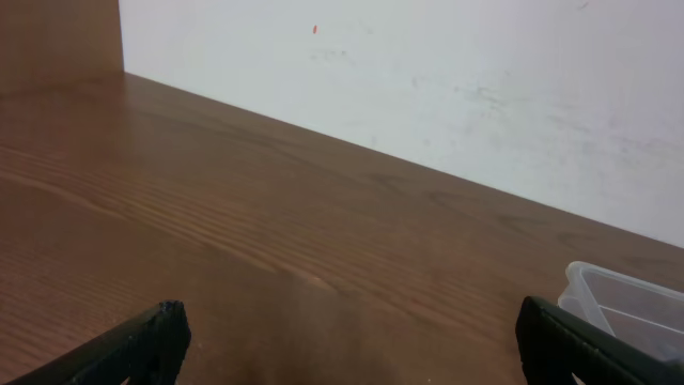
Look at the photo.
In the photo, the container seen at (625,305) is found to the right of the gripper.
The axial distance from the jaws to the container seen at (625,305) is 14.4 centimeters.
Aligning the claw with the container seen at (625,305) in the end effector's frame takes 23.3 centimeters right and 13.6 centimeters down.
